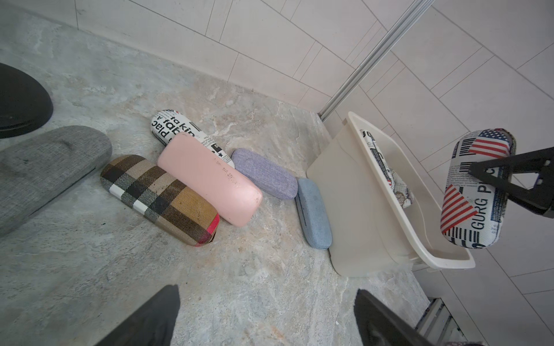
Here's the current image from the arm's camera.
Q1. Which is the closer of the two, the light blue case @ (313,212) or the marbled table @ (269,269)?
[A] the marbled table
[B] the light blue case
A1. A

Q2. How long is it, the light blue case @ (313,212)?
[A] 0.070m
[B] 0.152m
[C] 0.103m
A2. B

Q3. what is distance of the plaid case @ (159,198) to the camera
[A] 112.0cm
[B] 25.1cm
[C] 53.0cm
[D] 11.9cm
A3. B

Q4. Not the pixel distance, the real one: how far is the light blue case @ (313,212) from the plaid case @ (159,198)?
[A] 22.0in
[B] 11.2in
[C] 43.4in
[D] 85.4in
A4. B

